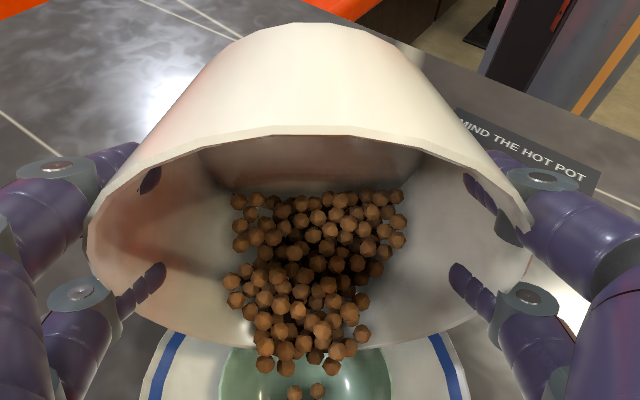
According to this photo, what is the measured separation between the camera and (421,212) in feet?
0.597

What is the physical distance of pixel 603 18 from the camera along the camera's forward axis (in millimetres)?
520

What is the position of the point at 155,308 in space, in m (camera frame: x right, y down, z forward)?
(-0.064, 0.042, 0.153)

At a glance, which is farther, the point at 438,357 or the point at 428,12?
the point at 428,12

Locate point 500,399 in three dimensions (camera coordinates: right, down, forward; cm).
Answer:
(10.1, 11.2, 22.0)

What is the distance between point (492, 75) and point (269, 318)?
74.7 cm

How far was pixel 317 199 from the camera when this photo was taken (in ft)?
0.646

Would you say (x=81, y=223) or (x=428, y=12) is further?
(x=428, y=12)

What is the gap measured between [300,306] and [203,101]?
0.359 ft

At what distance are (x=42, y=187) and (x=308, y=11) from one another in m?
0.426

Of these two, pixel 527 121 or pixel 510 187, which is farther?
pixel 527 121

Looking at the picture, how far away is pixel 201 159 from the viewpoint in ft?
0.590

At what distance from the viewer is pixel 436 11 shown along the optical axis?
5.969ft

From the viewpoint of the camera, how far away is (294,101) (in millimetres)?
86

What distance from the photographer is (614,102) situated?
1.576 meters

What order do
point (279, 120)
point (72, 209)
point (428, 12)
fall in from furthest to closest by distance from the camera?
point (428, 12) > point (72, 209) > point (279, 120)

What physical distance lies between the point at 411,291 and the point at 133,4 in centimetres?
46.4

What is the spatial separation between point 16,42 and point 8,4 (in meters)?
0.457

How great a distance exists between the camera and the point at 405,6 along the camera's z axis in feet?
4.855

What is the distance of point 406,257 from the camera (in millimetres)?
185

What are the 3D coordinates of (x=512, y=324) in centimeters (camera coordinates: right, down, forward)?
(6.3, 4.1, 12.8)

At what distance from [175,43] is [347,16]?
31.94 inches

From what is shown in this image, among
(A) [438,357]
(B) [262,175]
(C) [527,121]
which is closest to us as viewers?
(B) [262,175]
